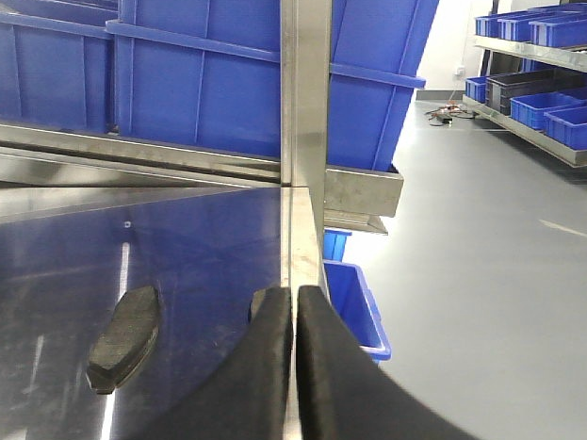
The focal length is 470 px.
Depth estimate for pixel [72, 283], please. 41.7 cm
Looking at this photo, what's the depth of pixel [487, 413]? 129.4 cm
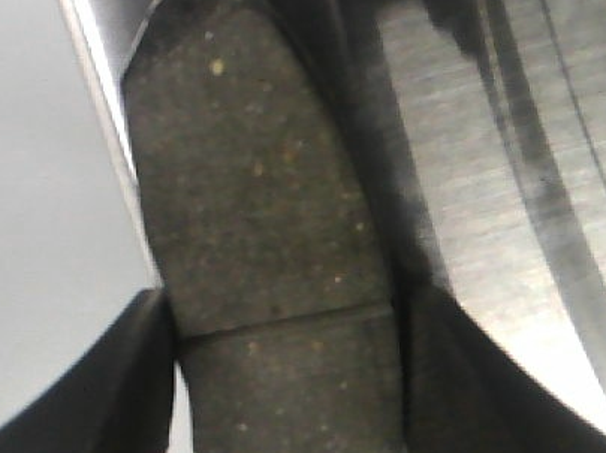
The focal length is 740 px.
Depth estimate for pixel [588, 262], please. 13.7 cm
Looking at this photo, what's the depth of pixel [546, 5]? 12.1 cm
